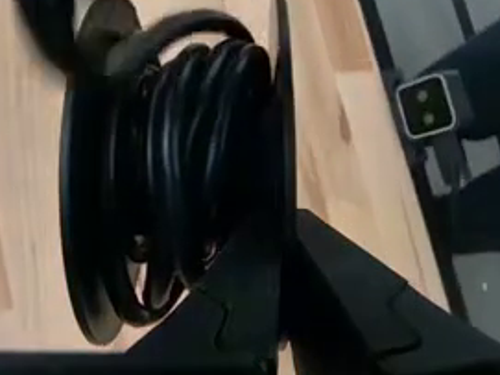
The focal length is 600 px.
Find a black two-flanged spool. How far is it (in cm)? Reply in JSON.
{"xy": [178, 126], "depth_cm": 11.1}
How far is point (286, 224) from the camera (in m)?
0.095
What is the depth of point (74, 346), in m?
0.307
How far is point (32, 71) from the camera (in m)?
0.333
